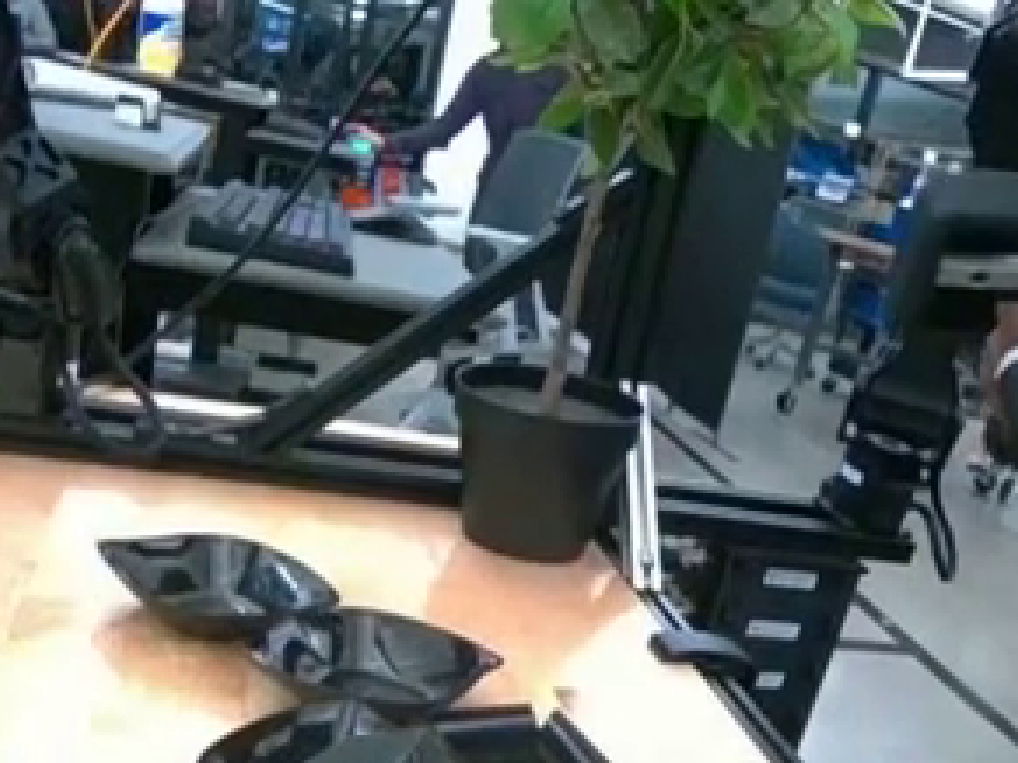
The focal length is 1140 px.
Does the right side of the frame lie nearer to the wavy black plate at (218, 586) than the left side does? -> No
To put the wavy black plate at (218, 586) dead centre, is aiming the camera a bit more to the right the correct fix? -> No
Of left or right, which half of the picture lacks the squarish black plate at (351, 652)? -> Right
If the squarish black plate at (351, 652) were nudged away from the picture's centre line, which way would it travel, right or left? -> Left
